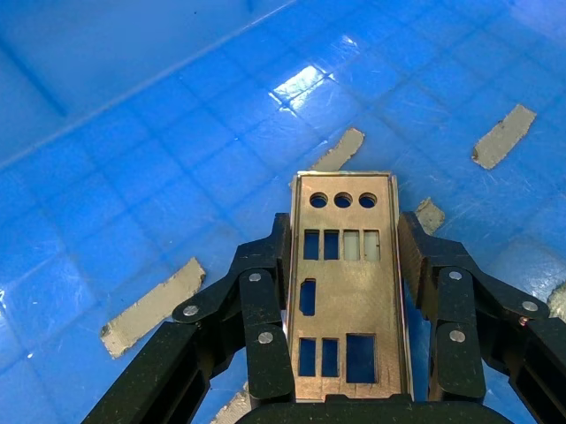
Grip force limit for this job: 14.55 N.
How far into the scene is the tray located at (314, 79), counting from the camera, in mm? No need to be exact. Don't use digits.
Two hundred sixteen millimetres
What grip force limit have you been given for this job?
14.55 N
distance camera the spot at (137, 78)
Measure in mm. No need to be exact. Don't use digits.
Two hundred twenty-one millimetres
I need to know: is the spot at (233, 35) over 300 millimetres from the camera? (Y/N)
N
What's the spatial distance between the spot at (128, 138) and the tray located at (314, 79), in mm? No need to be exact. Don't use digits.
One hundred five millimetres
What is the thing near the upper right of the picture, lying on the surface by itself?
It is a small, flat, greyish-beige strip with rough edges.
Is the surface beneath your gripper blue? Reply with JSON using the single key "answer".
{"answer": "yes"}
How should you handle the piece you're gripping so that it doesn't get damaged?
Keep a steady, moderate grip on its two long sides so the thin plate doesn't bend or slip.
